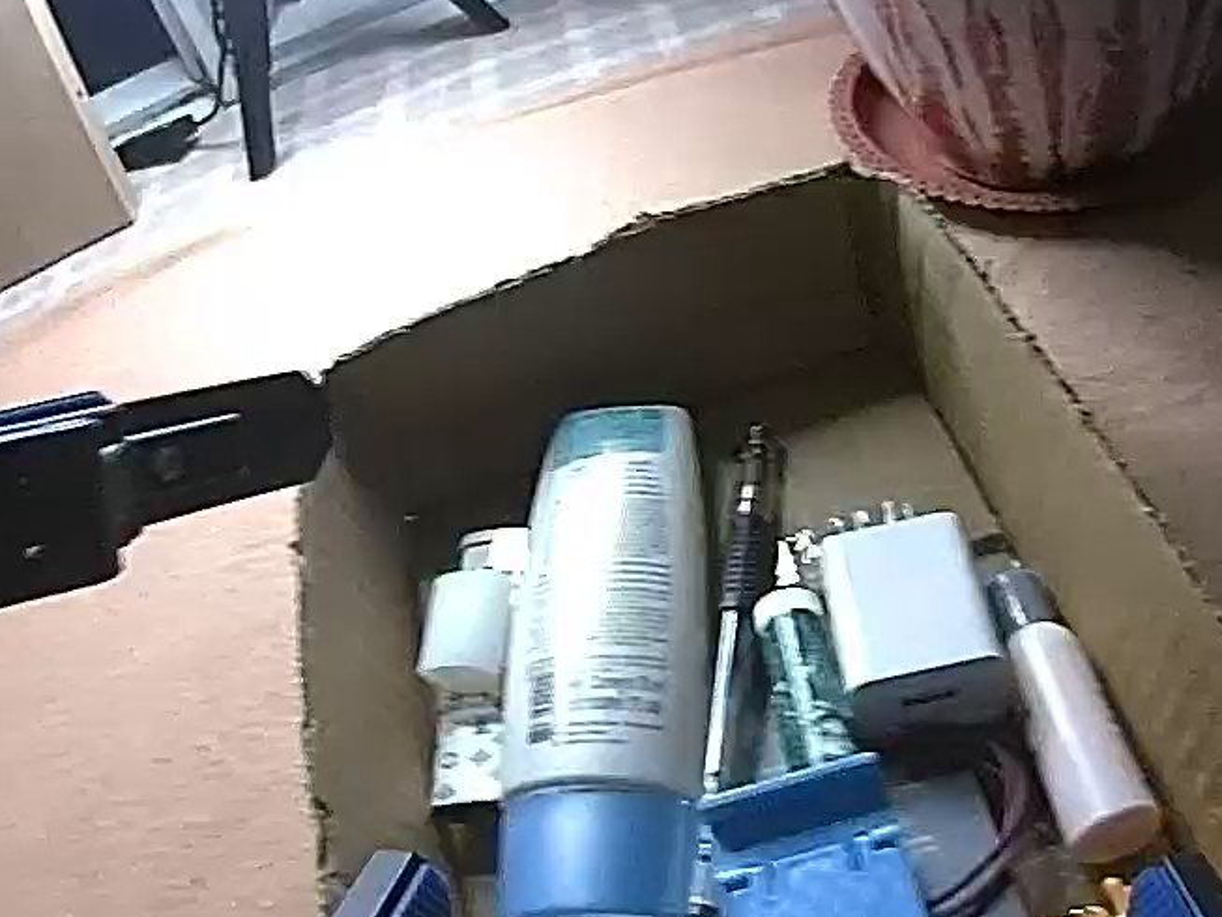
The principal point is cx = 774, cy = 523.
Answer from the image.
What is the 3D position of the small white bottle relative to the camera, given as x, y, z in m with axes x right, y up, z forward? (-0.078, -0.014, 0.279)
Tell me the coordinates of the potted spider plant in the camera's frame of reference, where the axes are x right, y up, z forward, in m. (0.066, 0.155, 0.285)
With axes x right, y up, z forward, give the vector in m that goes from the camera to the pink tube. (0.060, -0.028, 0.236)
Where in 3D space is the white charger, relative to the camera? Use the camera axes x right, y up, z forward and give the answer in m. (0.028, -0.013, 0.246)
